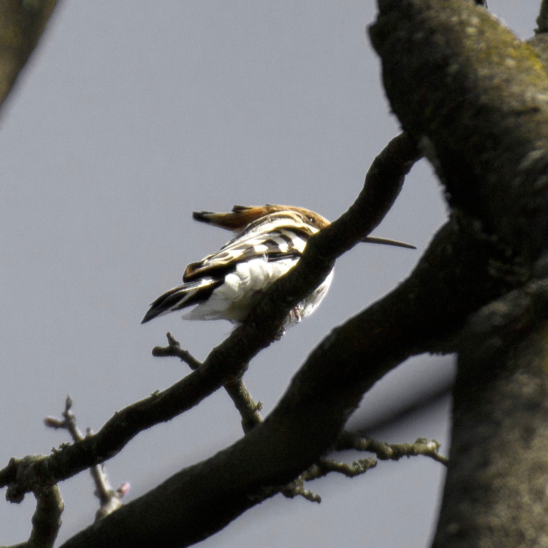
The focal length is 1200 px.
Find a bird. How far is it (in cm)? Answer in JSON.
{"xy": [248, 265], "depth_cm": 101.2}
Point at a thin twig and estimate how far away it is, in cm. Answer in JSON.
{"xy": [95, 471], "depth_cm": 91.7}
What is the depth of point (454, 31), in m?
0.580
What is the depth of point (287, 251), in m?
1.061
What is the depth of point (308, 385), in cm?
58.6
